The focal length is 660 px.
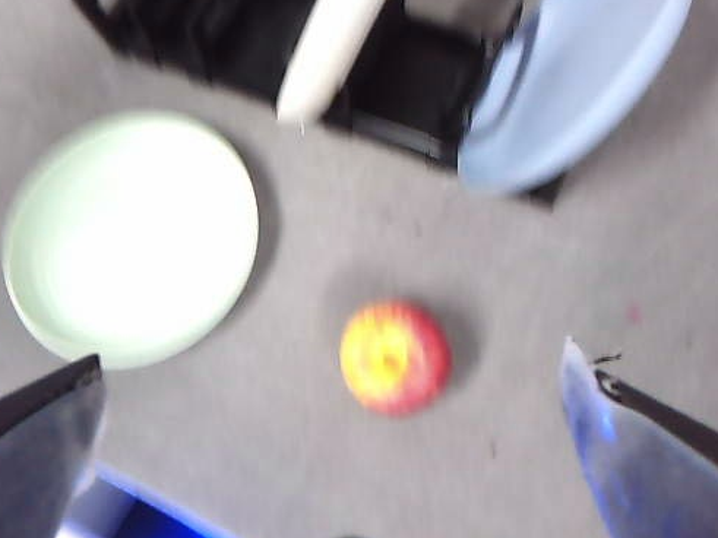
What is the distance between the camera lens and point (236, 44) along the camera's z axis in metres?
0.556

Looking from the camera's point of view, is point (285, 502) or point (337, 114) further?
point (337, 114)

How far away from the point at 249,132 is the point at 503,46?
21.1 centimetres

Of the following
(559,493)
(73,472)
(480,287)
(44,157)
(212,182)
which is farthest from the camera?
(44,157)

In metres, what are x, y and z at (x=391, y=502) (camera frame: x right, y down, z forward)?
(0.021, 0.154, 0.443)

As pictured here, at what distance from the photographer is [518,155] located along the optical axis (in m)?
0.437

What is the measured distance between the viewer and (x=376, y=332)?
41.4 centimetres

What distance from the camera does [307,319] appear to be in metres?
0.485

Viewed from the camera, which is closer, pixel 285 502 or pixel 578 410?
pixel 578 410

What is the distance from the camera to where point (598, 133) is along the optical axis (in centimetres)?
34.0

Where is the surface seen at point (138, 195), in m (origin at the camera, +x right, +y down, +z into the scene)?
(-0.177, -0.059, 0.524)

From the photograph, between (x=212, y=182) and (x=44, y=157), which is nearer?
(x=212, y=182)

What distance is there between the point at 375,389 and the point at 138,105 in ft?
1.068

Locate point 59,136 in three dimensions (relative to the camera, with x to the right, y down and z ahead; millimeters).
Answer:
(-256, -113, 554)

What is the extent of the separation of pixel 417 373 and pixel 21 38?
1.564 ft

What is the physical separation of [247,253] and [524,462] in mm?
239

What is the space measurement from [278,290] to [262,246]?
0.038 meters

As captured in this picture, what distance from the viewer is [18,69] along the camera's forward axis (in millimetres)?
580

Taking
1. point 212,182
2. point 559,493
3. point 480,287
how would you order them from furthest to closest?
point 212,182, point 480,287, point 559,493

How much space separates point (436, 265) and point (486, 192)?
68 millimetres

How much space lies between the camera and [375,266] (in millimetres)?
490

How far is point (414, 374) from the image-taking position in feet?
1.329

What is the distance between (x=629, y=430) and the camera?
10.8 cm
